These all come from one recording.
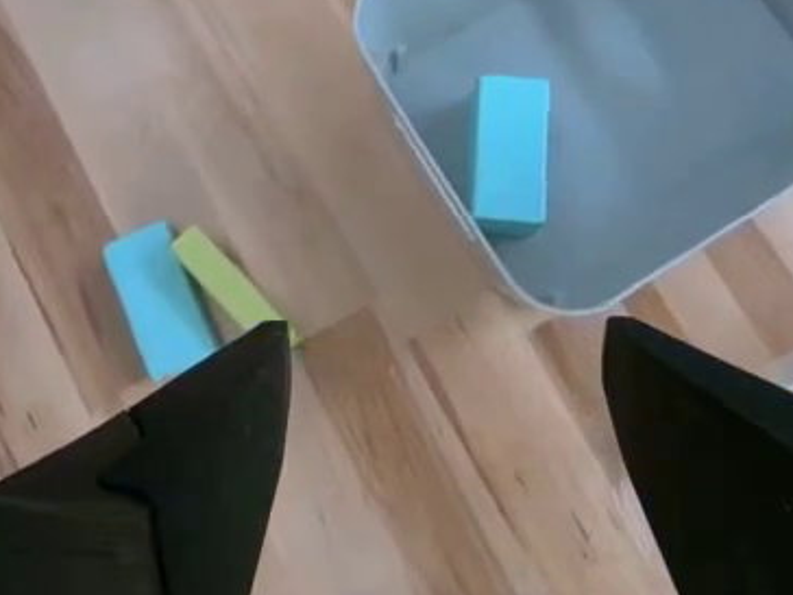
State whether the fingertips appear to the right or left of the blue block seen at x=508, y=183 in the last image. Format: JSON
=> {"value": "left"}
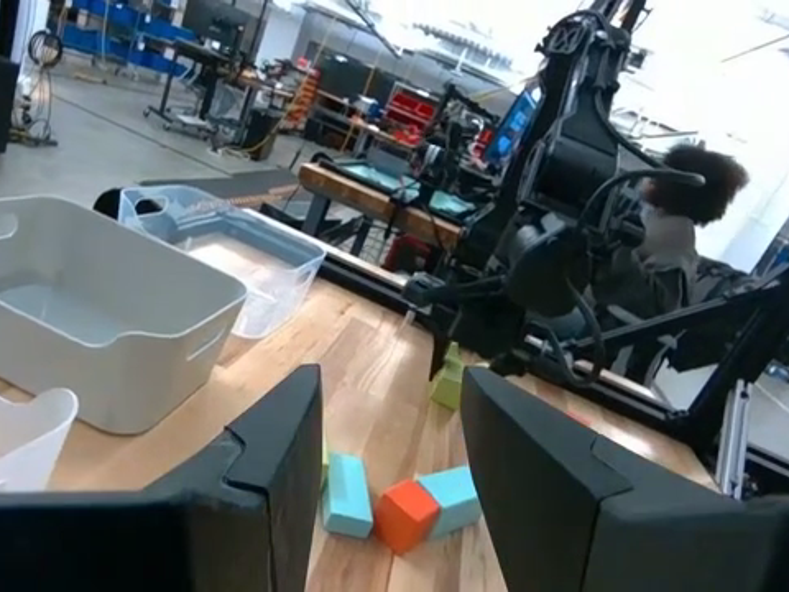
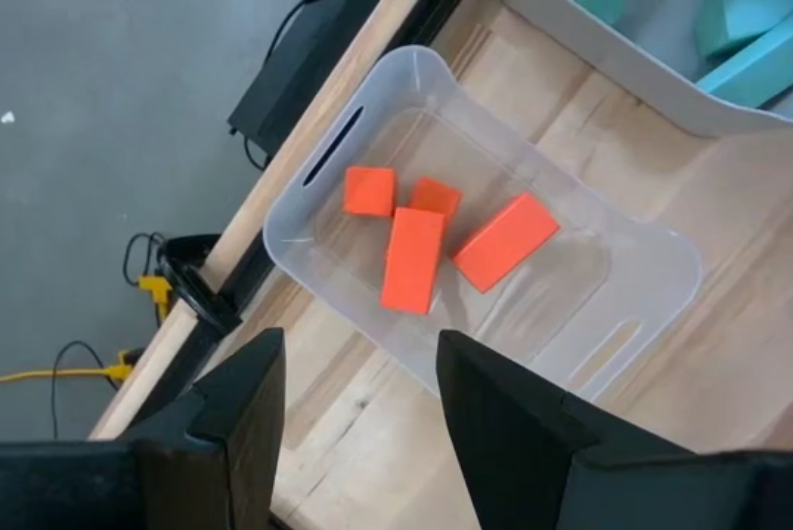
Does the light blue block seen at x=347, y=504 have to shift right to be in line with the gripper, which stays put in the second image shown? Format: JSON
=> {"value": true}
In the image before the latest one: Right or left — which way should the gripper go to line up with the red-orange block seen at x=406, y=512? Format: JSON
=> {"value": "right"}
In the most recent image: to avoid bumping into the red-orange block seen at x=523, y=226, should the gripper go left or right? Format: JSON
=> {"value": "left"}
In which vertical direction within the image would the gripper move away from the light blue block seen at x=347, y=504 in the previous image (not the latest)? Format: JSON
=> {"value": "up"}
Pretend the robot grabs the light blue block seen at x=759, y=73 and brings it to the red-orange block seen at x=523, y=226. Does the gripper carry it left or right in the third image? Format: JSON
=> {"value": "left"}
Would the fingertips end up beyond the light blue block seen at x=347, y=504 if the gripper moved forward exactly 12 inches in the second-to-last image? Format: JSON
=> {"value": true}
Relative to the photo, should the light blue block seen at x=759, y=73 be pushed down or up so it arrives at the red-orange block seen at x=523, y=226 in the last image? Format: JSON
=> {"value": "down"}
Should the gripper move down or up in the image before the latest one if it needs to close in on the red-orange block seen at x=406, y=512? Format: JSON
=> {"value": "down"}
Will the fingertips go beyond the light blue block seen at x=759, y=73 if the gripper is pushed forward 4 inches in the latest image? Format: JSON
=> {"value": false}
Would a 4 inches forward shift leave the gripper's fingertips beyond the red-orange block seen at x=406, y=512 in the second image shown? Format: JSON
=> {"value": false}
